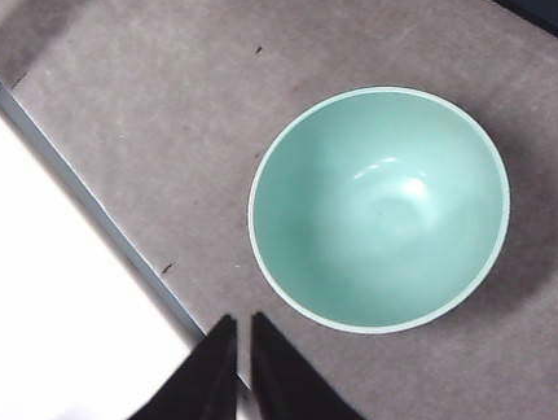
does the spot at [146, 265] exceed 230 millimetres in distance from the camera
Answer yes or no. yes
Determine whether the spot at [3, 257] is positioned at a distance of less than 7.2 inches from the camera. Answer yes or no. no
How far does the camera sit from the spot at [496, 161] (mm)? about 270 millimetres
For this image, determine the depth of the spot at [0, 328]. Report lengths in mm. about 397 millimetres
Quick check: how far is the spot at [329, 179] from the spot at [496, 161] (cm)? about 9.3 centimetres
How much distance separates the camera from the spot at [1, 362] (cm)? about 38.8 centimetres
